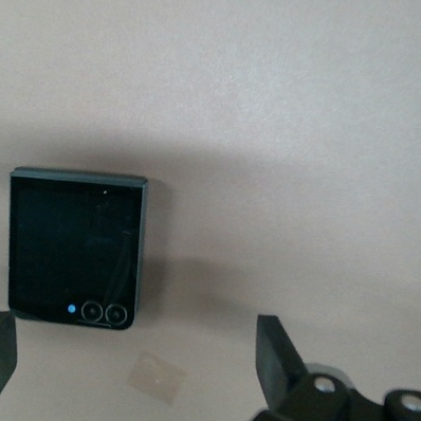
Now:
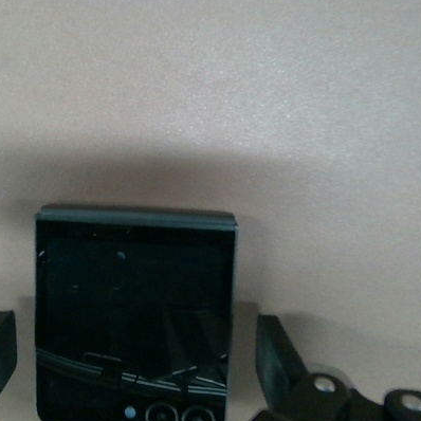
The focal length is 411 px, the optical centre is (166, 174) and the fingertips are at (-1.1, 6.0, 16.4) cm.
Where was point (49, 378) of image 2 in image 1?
[17, 284]
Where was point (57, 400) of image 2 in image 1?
[23, 298]
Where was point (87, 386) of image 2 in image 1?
[43, 290]
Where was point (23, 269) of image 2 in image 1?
[1, 211]
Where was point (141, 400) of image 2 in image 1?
[79, 300]
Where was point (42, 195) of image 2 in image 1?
[18, 160]
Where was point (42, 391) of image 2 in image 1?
[13, 292]
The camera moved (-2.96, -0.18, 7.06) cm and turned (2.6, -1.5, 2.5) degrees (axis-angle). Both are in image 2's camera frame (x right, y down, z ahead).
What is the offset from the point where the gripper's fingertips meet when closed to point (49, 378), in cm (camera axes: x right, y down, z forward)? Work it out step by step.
Same point in image 1: (17, 284)
Lens distortion: small
Without the rotation = (17, 284) rotated by (-2.6, 1.5, -2.5) degrees = (32, 309)
Parallax in y = 309 − 378 = -69 px
Pixels from centre = 309 − 174 = 135 px
Depth = (focal length × move down − pixels from centre × move ahead) ÷ parallax = (411 × (-0.18) − 135 × 7.06) ÷ (-69) = (-73.98 − 953.1) ÷ (-69) = -1027.08 ÷ (-69) = 14.9 cm
Right of the camera = (x − centre x) × depth ÷ focal length = (49 − 166) × 14.9 ÷ 411 = -4.2 cm
Down from the camera = (y − centre y) × depth ÷ focal length = (378 − 174) × 14.9 ÷ 411 = 7.4 cm
From the fingertips = (right, down, depth) − fingertips = (-4.2, 7.4, 14.9) − (-1.1, 6.0, 16.4) = (-3.1, 1.4, -1.5) cm
Between the fingers? maybe
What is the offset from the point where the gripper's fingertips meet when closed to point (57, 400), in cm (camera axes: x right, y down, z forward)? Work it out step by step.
Same point in image 1: (23, 298)
Lens distortion: small
Without the rotation = (23, 298) rotated by (-2.6, 1.5, -2.5) degrees = (39, 323)
Parallax in y = 323 − 400 = -77 px
Pixels from centre = 323 − 174 = 149 px
Depth = (focal length × move down − pixels from centre × move ahead) ÷ parallax = (411 × (-0.18) − 149 × 7.06) ÷ (-77) = (-73.98 − 1051.94) ÷ (-77) = -1125.92 ÷ (-77) = 14.6 cm
Right of the camera = (x − centre x) × depth ÷ focal length = (57 − 166) × 14.6 ÷ 411 = -3.9 cm
Down from the camera = (y − centre y) × depth ÷ focal length = (400 − 174) × 14.6 ÷ 411 = 8.0 cm
From the fingertips = (right, down, depth) − fingertips = (-3.9, 8.0, 14.6) − (-1.1, 6.0, 16.4) = (-2.8, 2.0, -1.8) cm
Between the fingers? no
